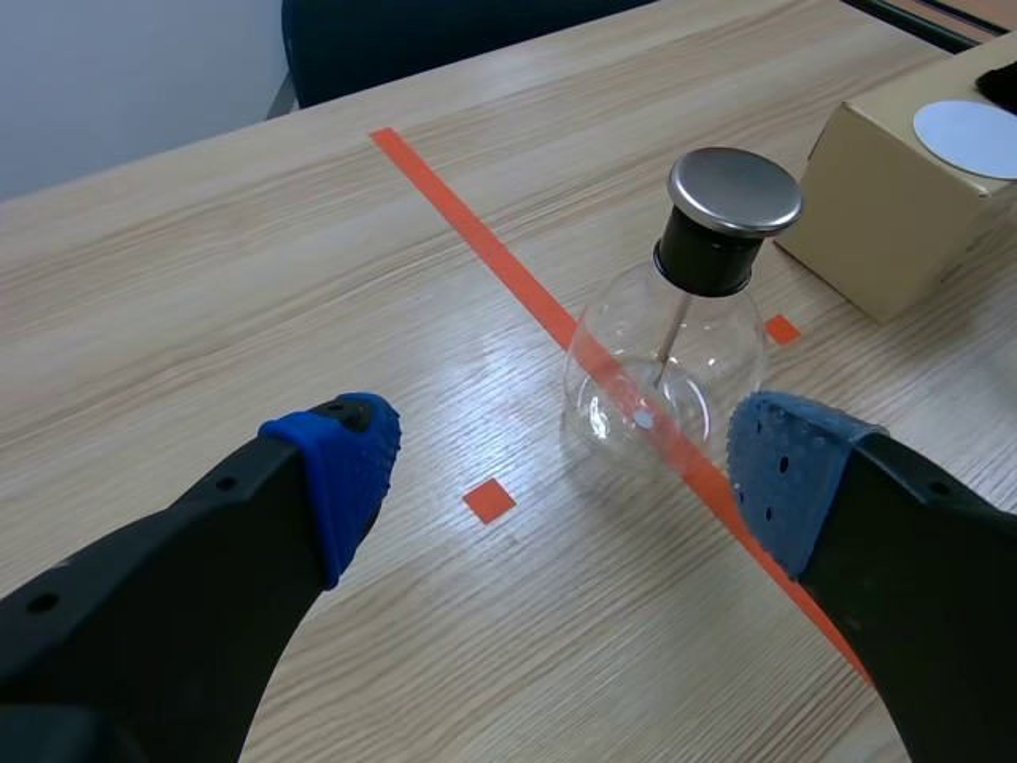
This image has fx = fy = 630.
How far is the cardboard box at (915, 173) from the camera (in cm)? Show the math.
True size ≈ 12.0 cm
Opposite edges: (874, 91), (962, 266)
Size in pixels = sqrt((962 - 874)^2 + (266 - 91)^2) = 196 px
Distance = focal length * true size / size in pixels = 630 * 12.0 / 196 = 38.6 cm
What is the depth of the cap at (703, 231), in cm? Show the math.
True size ≈ 5.6 cm
Opposite edges: (667, 279), (762, 157)
Size in pixels = sqrt((762 - 667)^2 + (279 - 157)^2) = 155 px
Distance = focal length * true size / size in pixels = 630 * 5.6 / 155 = 22.8 cm
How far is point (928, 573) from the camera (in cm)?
8.1
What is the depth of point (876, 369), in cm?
37.5
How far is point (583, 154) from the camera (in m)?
0.492
